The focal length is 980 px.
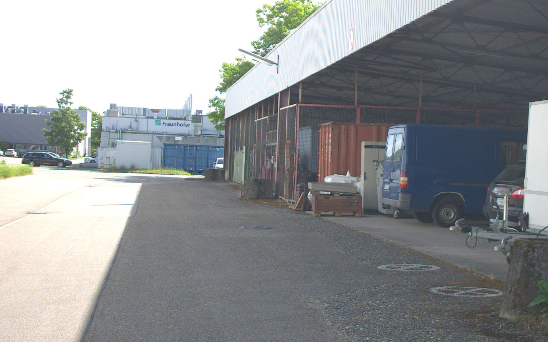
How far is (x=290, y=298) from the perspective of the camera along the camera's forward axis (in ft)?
34.8

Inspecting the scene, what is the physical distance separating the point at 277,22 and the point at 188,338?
64690mm

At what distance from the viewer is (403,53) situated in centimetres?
3186

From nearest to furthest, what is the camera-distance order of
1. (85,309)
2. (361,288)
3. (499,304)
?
(85,309) → (499,304) → (361,288)

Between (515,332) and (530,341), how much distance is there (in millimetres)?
341

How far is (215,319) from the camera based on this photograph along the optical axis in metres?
9.14

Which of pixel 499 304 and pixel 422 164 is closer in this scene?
pixel 499 304

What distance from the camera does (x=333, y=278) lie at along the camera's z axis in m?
12.3

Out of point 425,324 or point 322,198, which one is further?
point 322,198

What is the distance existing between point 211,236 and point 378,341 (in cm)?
1034

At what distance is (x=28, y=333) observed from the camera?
8.28 metres

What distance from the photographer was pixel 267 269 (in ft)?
43.4

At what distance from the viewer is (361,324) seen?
8995 mm

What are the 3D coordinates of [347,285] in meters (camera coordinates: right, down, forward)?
(0.90, 1.41, 11.75)

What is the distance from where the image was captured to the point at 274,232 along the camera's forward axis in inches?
768

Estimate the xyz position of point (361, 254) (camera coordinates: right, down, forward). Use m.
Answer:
(1.41, 1.37, 15.53)

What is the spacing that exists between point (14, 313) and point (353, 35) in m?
15.0

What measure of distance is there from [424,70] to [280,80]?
5722 mm

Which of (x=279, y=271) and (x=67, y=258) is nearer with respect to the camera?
(x=279, y=271)

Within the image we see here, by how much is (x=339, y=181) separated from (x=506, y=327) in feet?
63.2

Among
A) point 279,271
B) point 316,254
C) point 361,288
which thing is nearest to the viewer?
point 361,288

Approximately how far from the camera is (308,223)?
22.8 m

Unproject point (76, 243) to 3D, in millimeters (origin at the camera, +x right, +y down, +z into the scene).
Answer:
(-3294, 1272, 16464)
